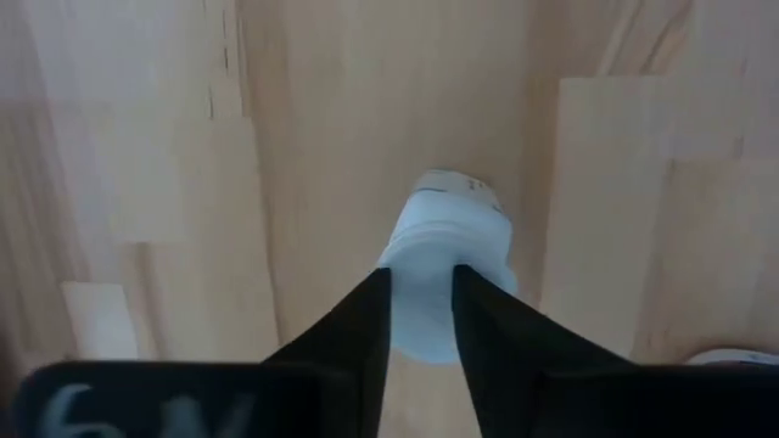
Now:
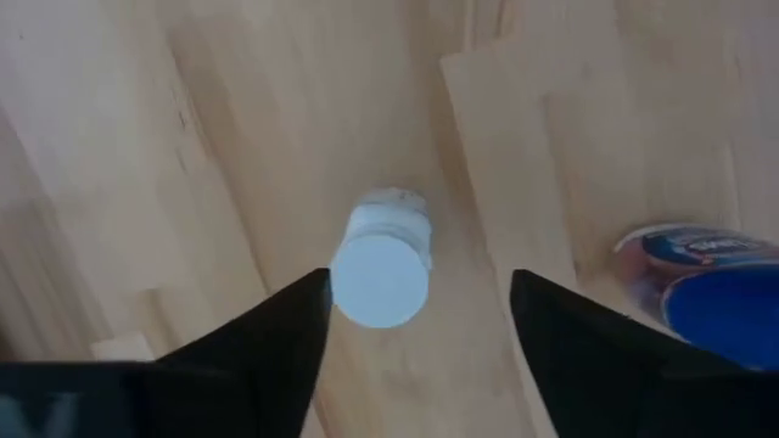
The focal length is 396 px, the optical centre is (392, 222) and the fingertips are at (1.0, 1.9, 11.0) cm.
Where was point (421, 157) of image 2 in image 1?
[501, 161]
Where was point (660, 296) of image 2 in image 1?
out of view
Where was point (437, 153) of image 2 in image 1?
[522, 163]
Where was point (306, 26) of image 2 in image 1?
out of view
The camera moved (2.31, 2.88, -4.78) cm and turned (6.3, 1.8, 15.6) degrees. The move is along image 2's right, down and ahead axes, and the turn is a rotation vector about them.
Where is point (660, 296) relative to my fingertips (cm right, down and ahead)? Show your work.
In image 1: out of view, so can't triangulate
Depth ≈ 18.2 cm
Right of the camera ≈ 12.5 cm
Down from the camera ≈ 3.4 cm
Offset = (right, down, depth) - fingertips = (12.5, 3.4, 18.2) - (1.0, 1.9, 11.0) = (11.5, 1.5, 7.2) cm
Between the fingers? no
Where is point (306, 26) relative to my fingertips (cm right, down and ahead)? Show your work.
In image 1: out of view, so can't triangulate
Depth ≈ 21.1 cm
Right of the camera ≈ -4.6 cm
Down from the camera ≈ -10.6 cm
Offset = (right, down, depth) - fingertips = (-4.6, -10.6, 21.1) - (1.0, 1.9, 11.0) = (-5.6, -12.5, 10.1) cm
Between the fingers? no
